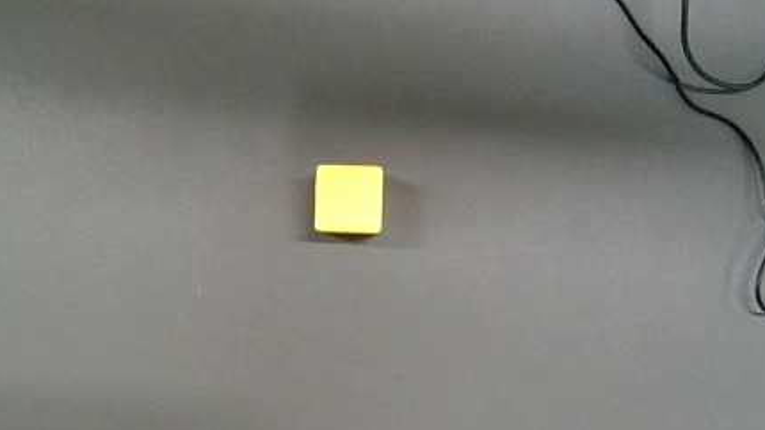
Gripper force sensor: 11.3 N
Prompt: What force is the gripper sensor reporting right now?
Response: The gripper force sensor reads 11.3 N.

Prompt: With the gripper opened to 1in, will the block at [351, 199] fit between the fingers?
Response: nope

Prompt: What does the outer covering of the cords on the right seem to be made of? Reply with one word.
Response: Rubber

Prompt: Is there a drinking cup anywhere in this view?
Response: No, there is no drinking cup in view.

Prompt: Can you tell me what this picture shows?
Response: A yellow block sits on a plain grey surface, with some thin black cords along the right side.

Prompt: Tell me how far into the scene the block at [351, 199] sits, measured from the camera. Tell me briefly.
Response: The depth is 20.5in.

